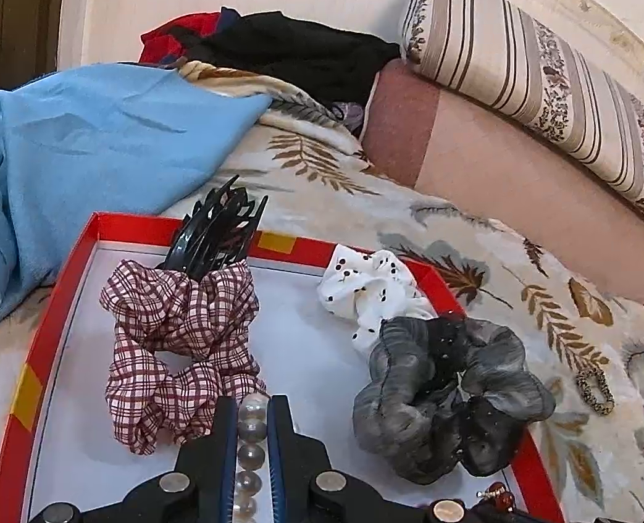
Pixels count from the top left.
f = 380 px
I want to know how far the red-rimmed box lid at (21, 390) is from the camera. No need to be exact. around 11 cm
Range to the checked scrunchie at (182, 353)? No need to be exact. around 15 cm
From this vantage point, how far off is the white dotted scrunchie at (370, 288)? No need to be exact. around 22 cm
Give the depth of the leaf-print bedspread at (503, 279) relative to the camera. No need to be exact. around 42 cm
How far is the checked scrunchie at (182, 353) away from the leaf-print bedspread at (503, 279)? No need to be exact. around 39 cm
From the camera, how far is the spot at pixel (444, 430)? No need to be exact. around 16 cm
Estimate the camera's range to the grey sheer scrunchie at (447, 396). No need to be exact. around 17 cm
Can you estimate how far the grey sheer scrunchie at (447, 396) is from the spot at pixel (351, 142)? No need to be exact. around 49 cm
